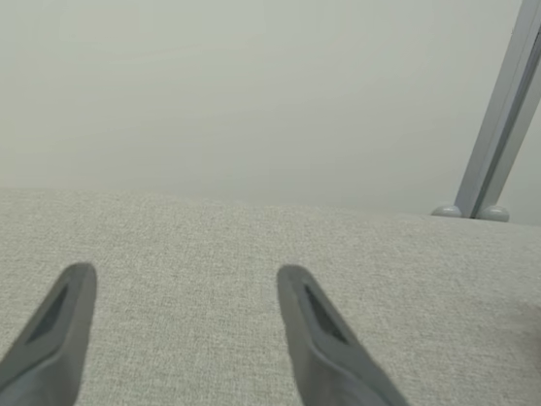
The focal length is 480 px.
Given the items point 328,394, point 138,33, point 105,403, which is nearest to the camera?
point 328,394

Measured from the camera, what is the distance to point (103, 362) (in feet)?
0.711

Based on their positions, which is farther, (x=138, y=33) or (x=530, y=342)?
(x=138, y=33)

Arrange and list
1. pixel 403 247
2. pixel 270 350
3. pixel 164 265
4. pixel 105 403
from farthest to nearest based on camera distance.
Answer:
pixel 403 247 → pixel 164 265 → pixel 270 350 → pixel 105 403

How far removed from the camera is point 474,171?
2.303ft

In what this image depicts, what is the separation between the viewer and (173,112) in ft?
2.204

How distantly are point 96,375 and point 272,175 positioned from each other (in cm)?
52.1

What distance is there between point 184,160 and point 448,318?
50.2cm

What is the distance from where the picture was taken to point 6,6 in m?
0.611

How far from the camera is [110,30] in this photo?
0.624 m

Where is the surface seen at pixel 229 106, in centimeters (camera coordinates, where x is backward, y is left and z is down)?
(-66.6, 5.6, -13.3)

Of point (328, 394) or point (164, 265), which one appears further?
point (164, 265)

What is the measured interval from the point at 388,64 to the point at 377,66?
13 millimetres

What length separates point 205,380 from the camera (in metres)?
0.214

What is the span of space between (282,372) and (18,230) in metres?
0.228

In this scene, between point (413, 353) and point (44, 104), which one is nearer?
point (413, 353)

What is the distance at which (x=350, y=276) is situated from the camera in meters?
0.307

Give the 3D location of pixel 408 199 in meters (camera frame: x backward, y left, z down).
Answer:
(-0.720, -0.196, -0.004)

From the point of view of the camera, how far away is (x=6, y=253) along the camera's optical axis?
29.8cm

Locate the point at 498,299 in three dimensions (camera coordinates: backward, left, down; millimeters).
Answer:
(-298, -135, 58)

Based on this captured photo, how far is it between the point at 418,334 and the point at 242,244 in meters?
0.129

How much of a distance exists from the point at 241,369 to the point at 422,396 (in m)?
0.083

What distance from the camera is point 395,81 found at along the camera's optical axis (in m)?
0.646
